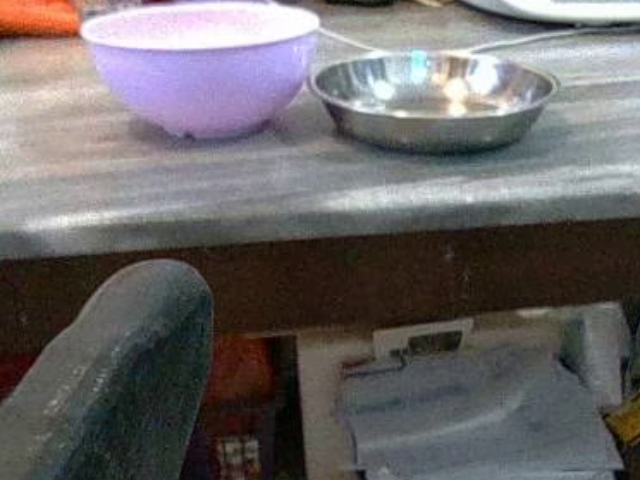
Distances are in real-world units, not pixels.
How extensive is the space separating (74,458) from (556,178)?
0.349m

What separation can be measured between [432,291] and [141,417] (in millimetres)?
317

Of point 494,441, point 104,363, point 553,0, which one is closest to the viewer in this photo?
point 104,363

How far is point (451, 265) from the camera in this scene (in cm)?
37.7

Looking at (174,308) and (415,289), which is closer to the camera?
(174,308)

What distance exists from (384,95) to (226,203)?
0.563ft

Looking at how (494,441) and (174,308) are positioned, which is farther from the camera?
(494,441)

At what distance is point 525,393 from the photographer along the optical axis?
87.8cm

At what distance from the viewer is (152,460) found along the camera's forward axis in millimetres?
79

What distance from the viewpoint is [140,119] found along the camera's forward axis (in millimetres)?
480

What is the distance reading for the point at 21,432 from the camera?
0.065m

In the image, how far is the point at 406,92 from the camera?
1.589ft

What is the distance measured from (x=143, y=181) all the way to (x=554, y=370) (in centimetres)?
70.2

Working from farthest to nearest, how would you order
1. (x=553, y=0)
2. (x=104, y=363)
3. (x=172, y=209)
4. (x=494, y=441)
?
(x=494, y=441)
(x=553, y=0)
(x=172, y=209)
(x=104, y=363)

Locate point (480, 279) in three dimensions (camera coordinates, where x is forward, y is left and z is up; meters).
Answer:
(0.388, -0.091, -0.022)

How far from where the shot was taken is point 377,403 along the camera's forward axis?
2.884 ft

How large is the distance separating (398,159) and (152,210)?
0.458 ft

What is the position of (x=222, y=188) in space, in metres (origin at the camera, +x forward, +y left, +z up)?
(0.375, 0.049, 0.027)

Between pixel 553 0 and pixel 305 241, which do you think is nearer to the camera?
pixel 305 241

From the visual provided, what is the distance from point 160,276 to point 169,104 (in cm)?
33.0

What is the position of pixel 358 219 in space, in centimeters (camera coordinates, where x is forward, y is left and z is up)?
(35.3, -2.0, 1.0)

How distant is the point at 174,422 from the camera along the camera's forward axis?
0.088 metres

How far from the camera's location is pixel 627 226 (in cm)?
37.8
